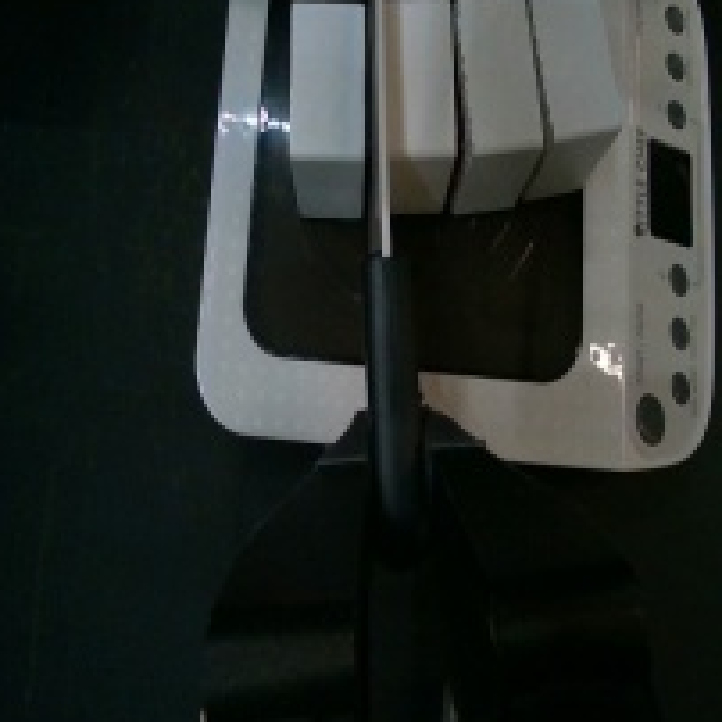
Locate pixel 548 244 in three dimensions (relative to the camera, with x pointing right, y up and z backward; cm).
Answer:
(7.2, 3.4, -21.3)

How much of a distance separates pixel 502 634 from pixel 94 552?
0.592 ft

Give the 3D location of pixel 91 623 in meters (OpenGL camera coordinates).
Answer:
(-0.099, -0.072, -0.205)

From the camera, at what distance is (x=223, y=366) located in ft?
0.640

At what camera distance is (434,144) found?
0.544 feet

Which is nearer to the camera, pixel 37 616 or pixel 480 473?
pixel 480 473

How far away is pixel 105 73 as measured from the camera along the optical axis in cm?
23.1

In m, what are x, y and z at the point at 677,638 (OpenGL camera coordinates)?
(0.123, -0.080, -0.210)

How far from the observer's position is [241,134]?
0.204m

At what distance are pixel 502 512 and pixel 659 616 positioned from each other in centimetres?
16.1

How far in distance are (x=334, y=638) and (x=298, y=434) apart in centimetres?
12.4

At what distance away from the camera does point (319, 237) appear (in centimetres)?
20.6

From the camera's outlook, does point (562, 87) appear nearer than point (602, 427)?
Yes

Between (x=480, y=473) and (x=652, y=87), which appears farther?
(x=652, y=87)

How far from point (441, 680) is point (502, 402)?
0.267ft

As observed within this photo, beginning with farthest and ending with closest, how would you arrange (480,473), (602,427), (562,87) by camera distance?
(602,427) > (562,87) > (480,473)

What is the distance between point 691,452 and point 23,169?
0.274 meters

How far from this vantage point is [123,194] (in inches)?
8.85

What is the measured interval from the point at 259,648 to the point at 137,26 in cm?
22.4

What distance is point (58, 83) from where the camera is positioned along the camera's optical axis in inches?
9.04

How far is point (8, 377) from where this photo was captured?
215mm

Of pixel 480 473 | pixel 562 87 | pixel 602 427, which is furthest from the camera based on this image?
pixel 602 427

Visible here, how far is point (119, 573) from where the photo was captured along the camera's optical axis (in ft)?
0.679
